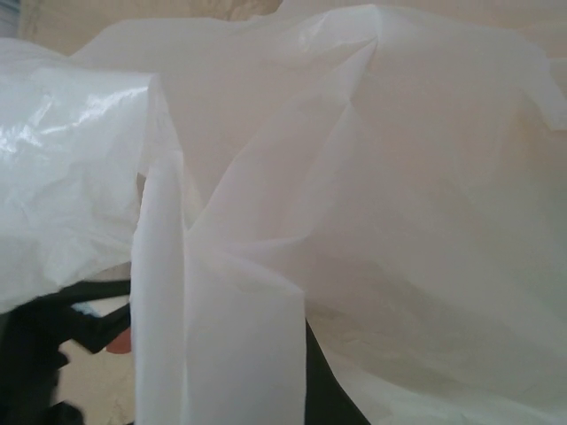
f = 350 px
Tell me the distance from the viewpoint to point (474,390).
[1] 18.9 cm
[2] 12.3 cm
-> 1
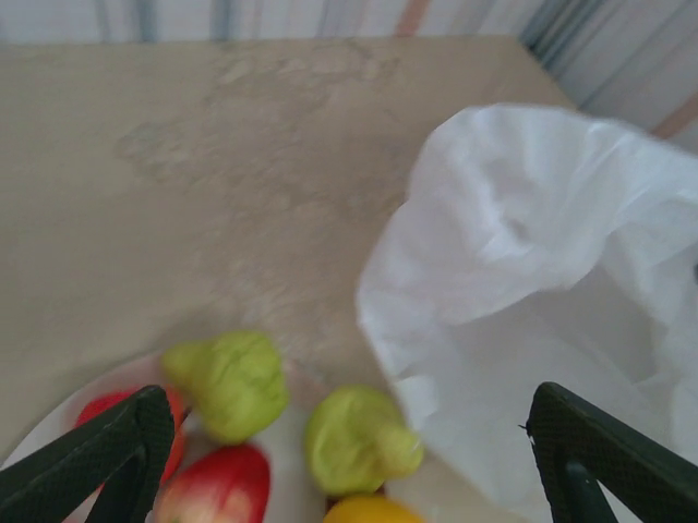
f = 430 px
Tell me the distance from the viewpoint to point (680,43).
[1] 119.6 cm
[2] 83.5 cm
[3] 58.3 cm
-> 3
